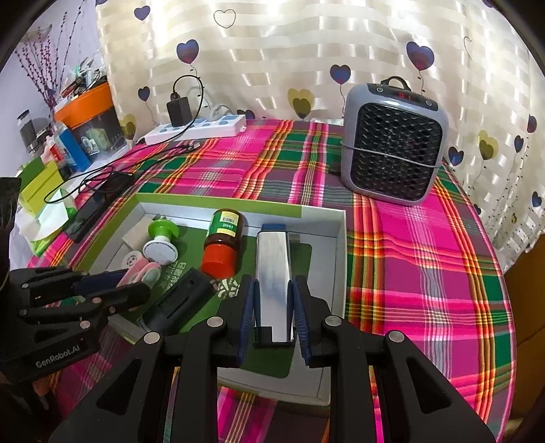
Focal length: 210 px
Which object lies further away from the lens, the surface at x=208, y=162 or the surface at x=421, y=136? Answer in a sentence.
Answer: That's the surface at x=208, y=162.
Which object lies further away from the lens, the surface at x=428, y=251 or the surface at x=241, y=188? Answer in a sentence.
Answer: That's the surface at x=241, y=188.
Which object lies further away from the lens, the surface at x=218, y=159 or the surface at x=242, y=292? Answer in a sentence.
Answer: That's the surface at x=218, y=159.
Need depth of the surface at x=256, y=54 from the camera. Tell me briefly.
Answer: Looks like 32.6 centimetres.
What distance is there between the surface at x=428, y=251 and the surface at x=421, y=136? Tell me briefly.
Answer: ~11.6 centimetres
